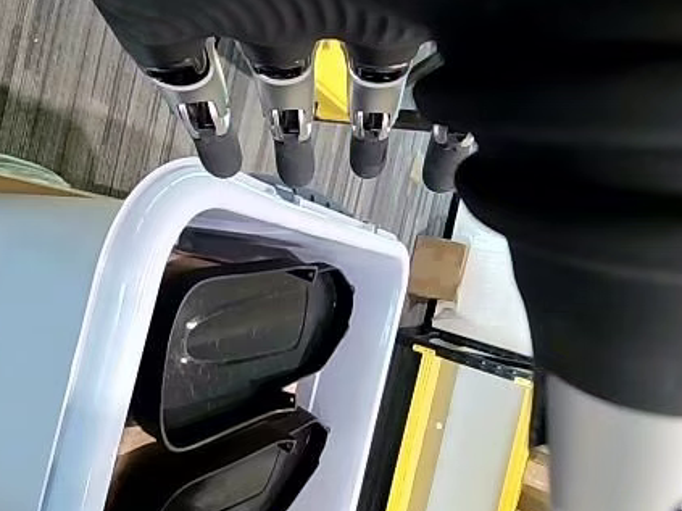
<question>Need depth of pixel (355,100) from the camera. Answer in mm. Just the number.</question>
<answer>154</answer>
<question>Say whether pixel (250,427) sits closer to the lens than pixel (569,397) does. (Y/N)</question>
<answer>N.</answer>
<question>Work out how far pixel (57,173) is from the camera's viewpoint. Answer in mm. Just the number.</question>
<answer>603</answer>
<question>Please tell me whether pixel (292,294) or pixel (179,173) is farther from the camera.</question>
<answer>pixel (292,294)</answer>
